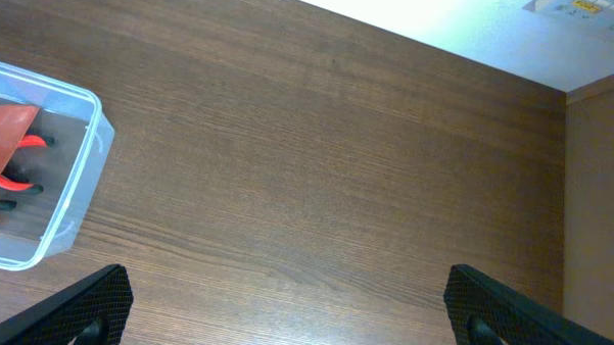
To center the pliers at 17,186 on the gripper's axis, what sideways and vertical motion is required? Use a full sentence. To center the pliers at 17,186 on the tool axis, the gripper moves 303 mm left and 110 mm down.
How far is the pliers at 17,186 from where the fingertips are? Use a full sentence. The pliers at 17,186 lie roughly 409 mm from the fingertips.
